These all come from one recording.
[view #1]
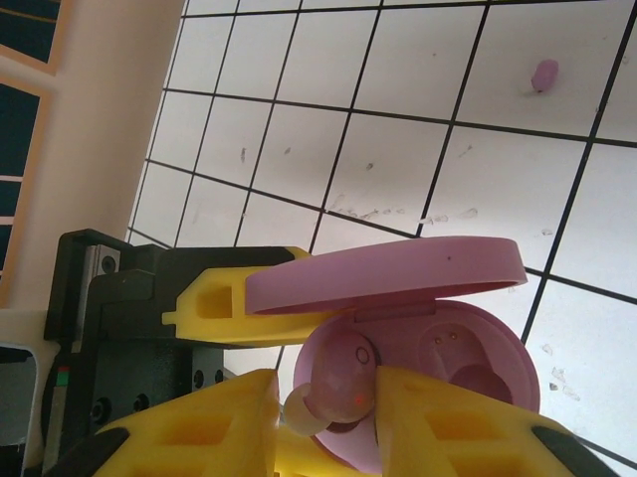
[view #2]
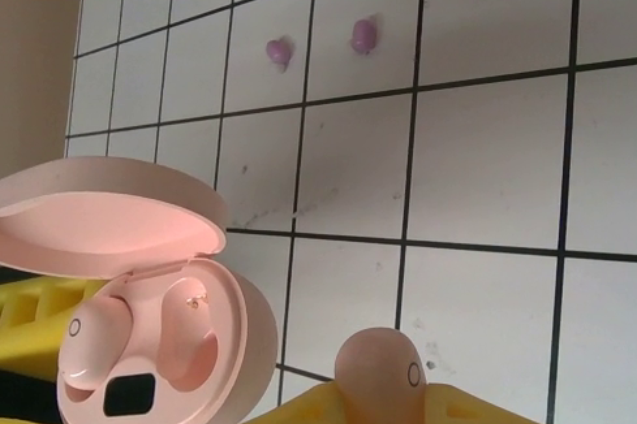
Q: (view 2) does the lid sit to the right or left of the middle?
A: left
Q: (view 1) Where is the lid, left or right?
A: right
